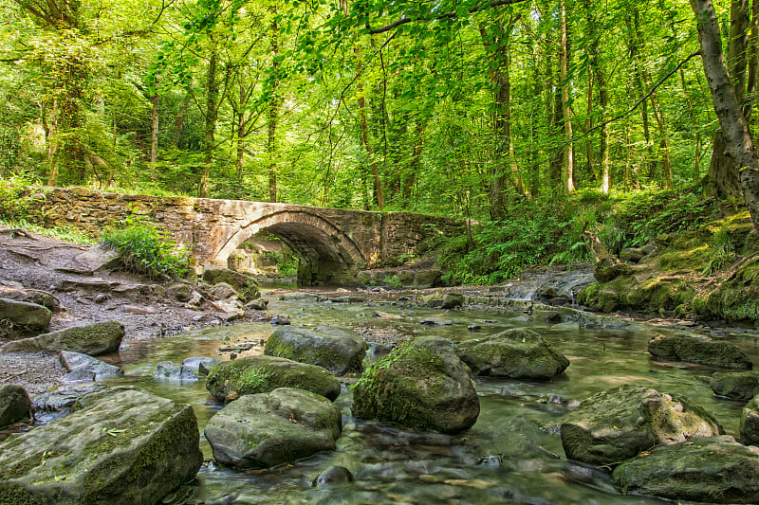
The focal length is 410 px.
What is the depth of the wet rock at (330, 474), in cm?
196.4
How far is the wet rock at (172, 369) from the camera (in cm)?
358.4
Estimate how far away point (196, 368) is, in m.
3.727
